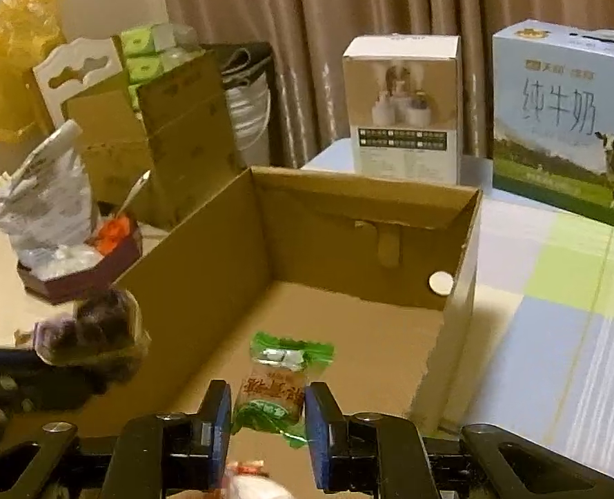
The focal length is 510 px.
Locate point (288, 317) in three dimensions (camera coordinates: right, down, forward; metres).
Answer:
(-0.017, 0.064, 0.490)

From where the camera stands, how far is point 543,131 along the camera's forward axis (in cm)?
55.8

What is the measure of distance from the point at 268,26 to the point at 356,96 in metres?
1.20

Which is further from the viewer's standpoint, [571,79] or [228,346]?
[571,79]

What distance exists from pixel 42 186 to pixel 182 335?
879 millimetres

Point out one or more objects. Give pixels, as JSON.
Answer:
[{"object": "green-ended snack packet", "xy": [273, 390]}]

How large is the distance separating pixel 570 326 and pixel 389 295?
0.18 meters

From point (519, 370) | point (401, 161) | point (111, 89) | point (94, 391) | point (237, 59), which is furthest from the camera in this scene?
point (237, 59)

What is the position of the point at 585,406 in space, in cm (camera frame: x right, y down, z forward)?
(22.3, 12.1, 35.4)

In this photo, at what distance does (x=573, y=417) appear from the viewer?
1.145ft

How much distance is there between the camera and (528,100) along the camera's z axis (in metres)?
0.55

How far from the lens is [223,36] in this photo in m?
1.84

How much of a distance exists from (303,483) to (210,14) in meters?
1.86

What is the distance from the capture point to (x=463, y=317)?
1.246ft

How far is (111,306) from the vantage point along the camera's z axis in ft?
0.71

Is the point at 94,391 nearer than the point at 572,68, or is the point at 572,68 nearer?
the point at 94,391

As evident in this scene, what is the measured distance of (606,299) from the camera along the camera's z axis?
0.45m

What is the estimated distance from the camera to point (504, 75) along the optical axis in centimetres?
56.0
